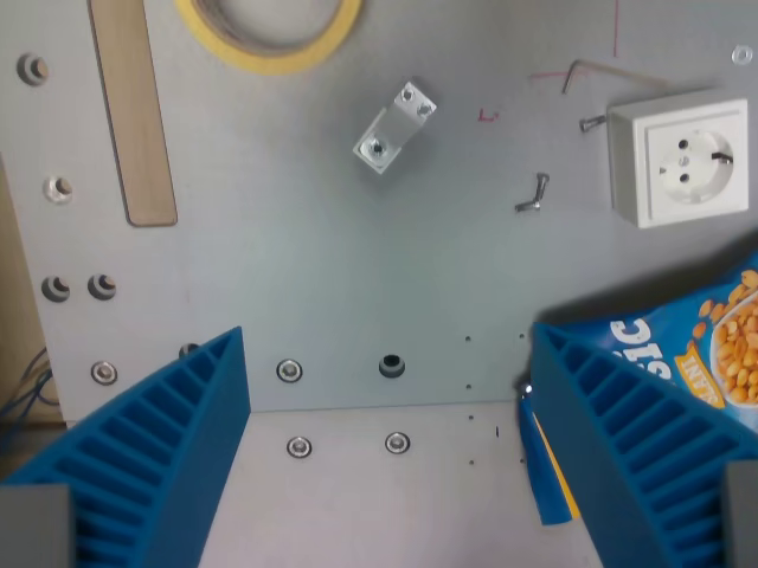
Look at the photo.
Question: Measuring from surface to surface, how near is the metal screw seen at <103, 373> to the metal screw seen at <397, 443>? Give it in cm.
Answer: About 18.9cm

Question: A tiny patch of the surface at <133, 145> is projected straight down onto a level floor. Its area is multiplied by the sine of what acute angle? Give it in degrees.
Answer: About 89 deg

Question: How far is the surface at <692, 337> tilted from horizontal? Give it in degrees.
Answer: About 13 deg

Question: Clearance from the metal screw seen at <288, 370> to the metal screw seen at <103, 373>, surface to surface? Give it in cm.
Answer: About 10.7cm

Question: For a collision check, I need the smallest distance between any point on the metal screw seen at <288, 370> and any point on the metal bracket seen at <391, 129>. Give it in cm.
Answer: About 14.6cm

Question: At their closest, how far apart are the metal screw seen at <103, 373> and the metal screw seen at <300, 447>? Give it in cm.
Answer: About 12.5cm

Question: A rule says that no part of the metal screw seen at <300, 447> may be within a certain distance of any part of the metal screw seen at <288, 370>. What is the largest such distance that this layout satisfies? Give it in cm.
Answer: About 4.4cm

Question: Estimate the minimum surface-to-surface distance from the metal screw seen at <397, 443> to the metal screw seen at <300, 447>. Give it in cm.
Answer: About 5.2cm

